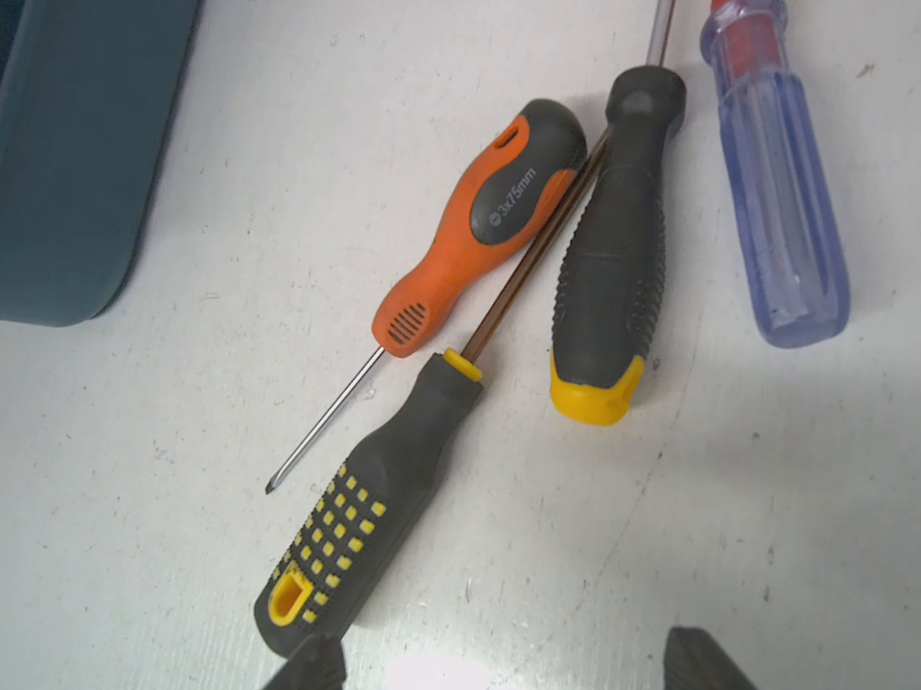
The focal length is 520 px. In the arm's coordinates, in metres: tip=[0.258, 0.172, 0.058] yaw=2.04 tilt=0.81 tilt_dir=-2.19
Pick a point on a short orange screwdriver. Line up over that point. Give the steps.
Short orange screwdriver: pixel (512, 186)
Going straight down, the gripper lands at: (567, 599)
Gap right in the image ≈ -0.005 m
Gap up in the image ≈ 0.101 m
Image right, in the arm's axes = (cos(yaw), sin(yaw)) = (cos(2.04), sin(2.04)) = (-0.452, 0.892)
Image up, in the arm's axes = (-sin(yaw), cos(yaw)) = (-0.892, -0.452)
Move = gap right × image right + gap up × image up = -0.005 × (-0.452, 0.892) + 0.101 × (-0.892, -0.452) = (-0.088, -0.050) m
Target = tip + move = (0.258, 0.172) + (-0.088, -0.050) = (0.170, 0.122) m
Length of the move = √((-0.088)² + (-0.050)²) = 0.101 m
Already lined up (within 0.02 m)? 0.101 ≥ 0.02, so no
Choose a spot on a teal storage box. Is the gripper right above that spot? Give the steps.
Teal storage box: pixel (16, 118)
Going straight down, the gripper lands at: (567, 599)
Gap right in the image ≈ -0.191 m
Gap up in the image ≈ 0.152 m
Image right, in the arm's axes = (cos(yaw), sin(yaw)) = (cos(2.04), sin(2.04)) = (-0.452, 0.892)
Image up, in the arm's axes = (-sin(yaw), cos(yaw)) = (-0.892, -0.452)
Move = gap right × image right + gap up × image up = -0.191 × (-0.452, 0.892) + 0.152 × (-0.892, -0.452) = (-0.049, -0.239) m
Target = tip + move = (0.258, 0.172) + (-0.049, -0.239) = (0.209, -0.067) m
Length of the move = √((-0.049)² + (-0.239)²) = 0.244 m
Lined up (within 0.02 m)? 0.244 ≥ 0.02, so no
